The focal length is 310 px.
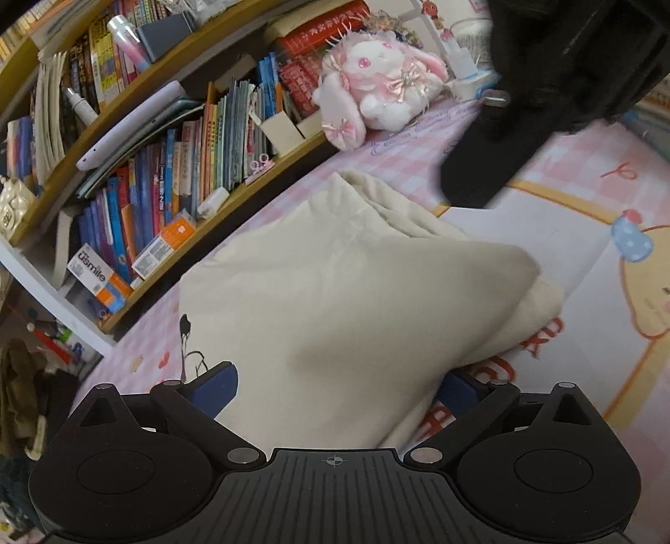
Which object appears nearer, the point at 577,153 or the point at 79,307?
the point at 577,153

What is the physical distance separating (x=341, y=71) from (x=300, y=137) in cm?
14.9

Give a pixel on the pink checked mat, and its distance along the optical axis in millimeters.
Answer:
(586,260), 140 millimeters

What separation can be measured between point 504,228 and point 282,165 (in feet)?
1.349

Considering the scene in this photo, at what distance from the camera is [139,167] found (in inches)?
18.51

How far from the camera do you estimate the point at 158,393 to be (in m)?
0.083

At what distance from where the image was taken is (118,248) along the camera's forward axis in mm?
520

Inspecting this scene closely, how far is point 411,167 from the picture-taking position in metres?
0.324

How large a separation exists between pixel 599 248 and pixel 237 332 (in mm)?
267

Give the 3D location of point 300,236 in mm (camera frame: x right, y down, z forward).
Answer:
(-35, -51, 303)

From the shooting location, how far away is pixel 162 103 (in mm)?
368

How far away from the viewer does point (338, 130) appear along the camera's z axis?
0.443 meters

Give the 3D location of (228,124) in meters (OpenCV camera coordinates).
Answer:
(-0.199, -0.303, 0.496)

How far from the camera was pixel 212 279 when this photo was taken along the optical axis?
0.325 meters

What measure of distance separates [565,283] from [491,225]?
0.076 meters

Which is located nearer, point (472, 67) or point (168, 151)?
point (472, 67)

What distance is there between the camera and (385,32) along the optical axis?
37.8 cm

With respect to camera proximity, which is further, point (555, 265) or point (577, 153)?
point (577, 153)

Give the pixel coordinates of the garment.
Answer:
(335, 293)
